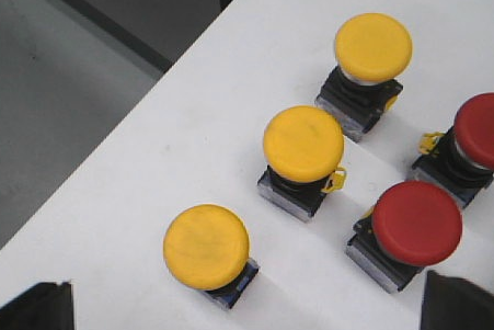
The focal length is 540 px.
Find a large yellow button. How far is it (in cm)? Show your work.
Position in the image: (303, 138)
Edges: (263, 144), (343, 144)
Size in pixels = 343 - 263 = 80 px
Physical size ~ 3.7 cm
Depth = focal length * physical size / size in pixels = 540 * 3.7 / 80 = 25.0 cm
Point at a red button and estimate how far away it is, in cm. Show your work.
Position in the image: (417, 225)
Edges: (372, 223), (461, 223)
Size in pixels = 461 - 372 = 89 px
Physical size ~ 3.7 cm
Depth = focal length * physical size / size in pixels = 540 * 3.7 / 89 = 22.4 cm
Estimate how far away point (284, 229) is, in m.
0.311
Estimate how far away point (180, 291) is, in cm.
30.2
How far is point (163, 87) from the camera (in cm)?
34.4
